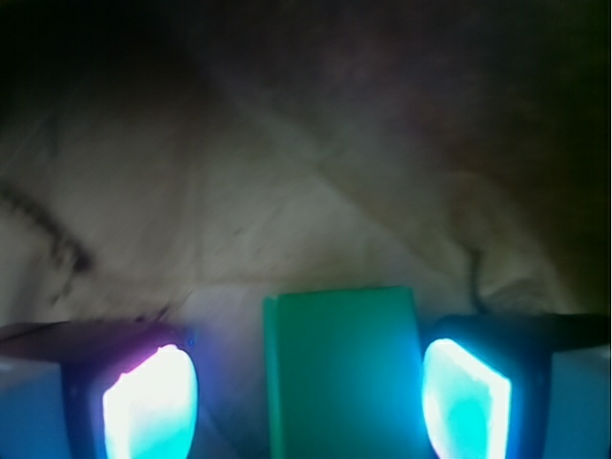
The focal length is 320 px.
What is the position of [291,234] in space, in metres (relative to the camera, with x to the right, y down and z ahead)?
(0.000, 0.000, 0.077)

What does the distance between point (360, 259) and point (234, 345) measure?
36 mm

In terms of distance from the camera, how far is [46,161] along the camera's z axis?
6.6cm

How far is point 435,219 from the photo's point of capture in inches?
3.18

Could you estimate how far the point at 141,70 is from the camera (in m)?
0.075

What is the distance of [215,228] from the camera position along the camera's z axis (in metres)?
0.074

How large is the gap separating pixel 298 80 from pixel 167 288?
58 mm

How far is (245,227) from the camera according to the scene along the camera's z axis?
2.97 inches

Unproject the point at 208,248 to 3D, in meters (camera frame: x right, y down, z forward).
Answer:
(-0.019, 0.003, 0.073)

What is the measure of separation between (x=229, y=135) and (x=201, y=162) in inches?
0.40

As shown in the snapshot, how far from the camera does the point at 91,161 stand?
0.226ft

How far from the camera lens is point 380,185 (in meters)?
0.080

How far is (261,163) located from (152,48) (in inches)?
1.56

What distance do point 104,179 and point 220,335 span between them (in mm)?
43

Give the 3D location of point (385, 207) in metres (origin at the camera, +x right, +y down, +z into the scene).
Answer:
(0.024, -0.007, 0.080)

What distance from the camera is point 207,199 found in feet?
0.245

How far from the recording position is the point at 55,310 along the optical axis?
63 millimetres
